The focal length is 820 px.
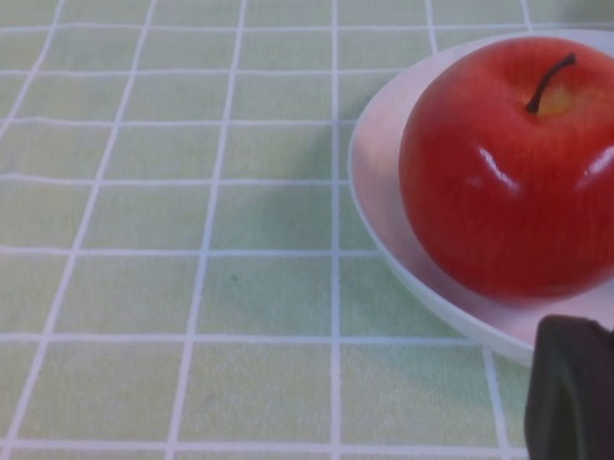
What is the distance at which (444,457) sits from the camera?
0.238 metres

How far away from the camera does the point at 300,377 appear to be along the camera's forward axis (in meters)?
0.259

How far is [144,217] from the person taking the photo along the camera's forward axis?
1.032ft

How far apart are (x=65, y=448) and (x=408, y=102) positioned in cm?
19.0

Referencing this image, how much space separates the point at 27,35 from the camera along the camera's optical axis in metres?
0.417

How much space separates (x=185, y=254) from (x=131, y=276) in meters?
0.021

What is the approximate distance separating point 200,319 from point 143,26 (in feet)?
0.671

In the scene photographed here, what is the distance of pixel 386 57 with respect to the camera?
0.393m

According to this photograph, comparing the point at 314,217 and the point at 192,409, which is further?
the point at 314,217

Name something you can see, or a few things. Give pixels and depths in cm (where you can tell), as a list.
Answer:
- white plate (398,208)
- apple (534,167): 22.6 cm

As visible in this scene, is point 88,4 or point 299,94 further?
point 88,4

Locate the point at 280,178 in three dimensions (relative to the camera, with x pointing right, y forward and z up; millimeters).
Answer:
(-11, 329, 21)

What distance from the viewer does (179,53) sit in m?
0.400

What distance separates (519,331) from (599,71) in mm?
85

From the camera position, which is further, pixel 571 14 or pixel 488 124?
pixel 571 14

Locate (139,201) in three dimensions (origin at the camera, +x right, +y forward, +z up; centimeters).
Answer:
(-6.6, 32.1, 1.1)

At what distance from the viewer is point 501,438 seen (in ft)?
0.794

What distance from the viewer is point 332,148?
0.342 m
